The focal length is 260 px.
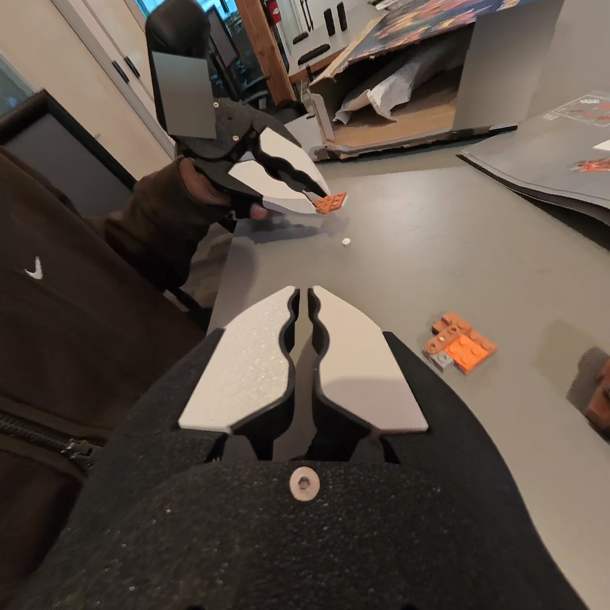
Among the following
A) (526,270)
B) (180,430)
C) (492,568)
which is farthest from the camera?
(526,270)

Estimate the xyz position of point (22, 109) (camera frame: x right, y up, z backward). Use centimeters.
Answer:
(-48.4, 33.5, -43.8)

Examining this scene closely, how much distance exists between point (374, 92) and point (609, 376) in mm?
397

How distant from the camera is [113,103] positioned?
2.219 meters

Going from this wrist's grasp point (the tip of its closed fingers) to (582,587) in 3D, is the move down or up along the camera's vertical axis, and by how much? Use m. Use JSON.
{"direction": "down", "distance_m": 0.114}

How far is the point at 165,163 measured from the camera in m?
2.649

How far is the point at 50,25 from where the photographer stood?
1859 millimetres

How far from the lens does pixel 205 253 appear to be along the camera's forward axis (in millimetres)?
2013

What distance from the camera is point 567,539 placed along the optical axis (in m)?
0.103

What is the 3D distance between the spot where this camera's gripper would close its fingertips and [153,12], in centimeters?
20.2

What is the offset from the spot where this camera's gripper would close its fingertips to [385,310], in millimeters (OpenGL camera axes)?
(62, -13, -52)

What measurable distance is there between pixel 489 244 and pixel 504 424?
0.131 meters

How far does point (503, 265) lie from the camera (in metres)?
0.182

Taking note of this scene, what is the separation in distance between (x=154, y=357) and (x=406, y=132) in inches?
15.90

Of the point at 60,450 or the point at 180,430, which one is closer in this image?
the point at 180,430

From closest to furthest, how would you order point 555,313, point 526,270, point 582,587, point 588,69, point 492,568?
1. point 492,568
2. point 582,587
3. point 555,313
4. point 526,270
5. point 588,69

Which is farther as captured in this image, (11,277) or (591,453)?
(11,277)

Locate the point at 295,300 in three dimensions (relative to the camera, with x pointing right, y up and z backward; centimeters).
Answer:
(-0.4, 0.2, -11.9)

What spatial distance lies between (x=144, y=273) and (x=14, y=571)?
293mm

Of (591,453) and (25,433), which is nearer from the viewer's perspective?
(591,453)

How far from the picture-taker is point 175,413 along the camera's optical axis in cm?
6.6

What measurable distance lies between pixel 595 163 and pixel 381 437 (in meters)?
0.273

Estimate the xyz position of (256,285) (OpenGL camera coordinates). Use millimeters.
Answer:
(-51, 21, -272)

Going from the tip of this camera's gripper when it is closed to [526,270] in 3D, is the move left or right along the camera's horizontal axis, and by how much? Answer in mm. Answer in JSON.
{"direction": "right", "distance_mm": 151}

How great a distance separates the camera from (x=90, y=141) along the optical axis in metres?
0.509

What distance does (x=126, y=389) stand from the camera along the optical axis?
212 mm

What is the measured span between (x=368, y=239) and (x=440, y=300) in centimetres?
9.6
